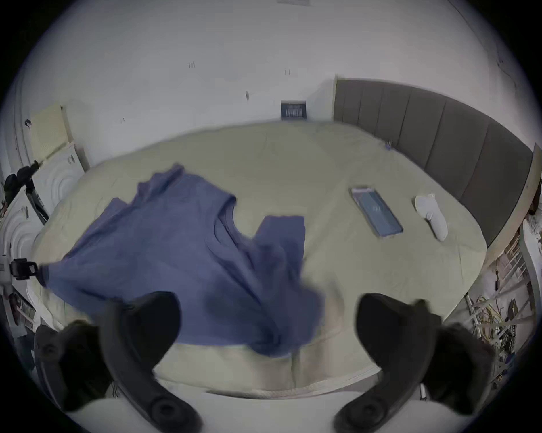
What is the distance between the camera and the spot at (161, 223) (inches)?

11.3 in

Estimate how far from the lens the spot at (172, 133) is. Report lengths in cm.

92.3 cm

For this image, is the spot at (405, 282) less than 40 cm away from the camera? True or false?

True

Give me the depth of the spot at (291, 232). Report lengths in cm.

26.5 cm

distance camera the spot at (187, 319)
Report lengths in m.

0.168 m

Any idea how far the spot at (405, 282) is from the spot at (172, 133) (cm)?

135.2 cm

